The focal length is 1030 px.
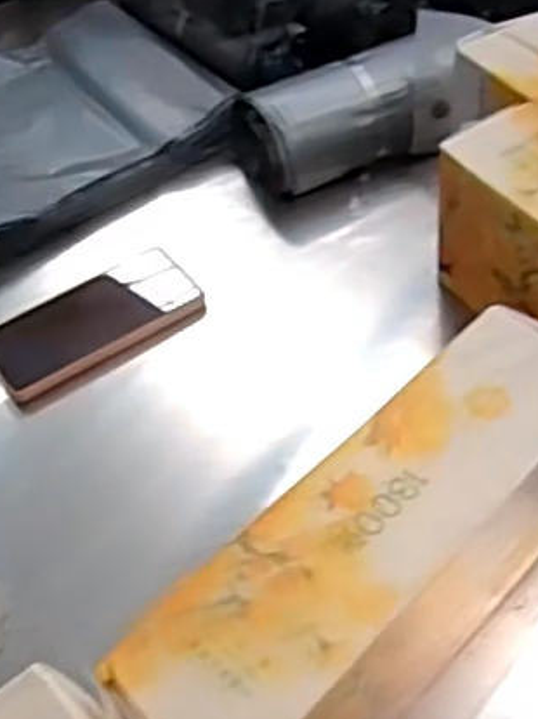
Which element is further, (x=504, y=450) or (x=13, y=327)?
(x=13, y=327)

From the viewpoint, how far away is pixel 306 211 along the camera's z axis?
883mm

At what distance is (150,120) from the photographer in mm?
934

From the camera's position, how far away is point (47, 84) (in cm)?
99.6

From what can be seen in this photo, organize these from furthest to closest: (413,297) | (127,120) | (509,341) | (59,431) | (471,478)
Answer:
(127,120) → (413,297) → (59,431) → (509,341) → (471,478)

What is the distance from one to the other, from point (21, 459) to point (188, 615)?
26.7cm

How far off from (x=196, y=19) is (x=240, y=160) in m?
0.165

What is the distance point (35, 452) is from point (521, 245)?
359 mm

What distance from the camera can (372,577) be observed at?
1.636 feet

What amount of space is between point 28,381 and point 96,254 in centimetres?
13.7

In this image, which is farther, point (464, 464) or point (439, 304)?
point (439, 304)

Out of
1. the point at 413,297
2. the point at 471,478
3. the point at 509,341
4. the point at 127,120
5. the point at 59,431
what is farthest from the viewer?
the point at 127,120

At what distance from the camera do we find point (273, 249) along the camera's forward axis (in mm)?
853

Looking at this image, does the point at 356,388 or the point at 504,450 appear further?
the point at 356,388

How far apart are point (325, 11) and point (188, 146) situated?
0.181 m

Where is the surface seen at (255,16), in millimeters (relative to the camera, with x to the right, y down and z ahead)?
(-12, -306, 913)

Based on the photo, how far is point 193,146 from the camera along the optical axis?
91.0cm

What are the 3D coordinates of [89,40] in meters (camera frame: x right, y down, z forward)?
(-0.176, -0.313, 1.013)

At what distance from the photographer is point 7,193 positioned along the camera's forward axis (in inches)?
35.78

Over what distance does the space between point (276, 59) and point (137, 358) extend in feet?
1.110

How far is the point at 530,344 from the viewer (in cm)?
57.8

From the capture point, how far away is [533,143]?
2.304 feet

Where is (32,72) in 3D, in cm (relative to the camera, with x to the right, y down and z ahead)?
(-23.0, -28.0, 100.8)
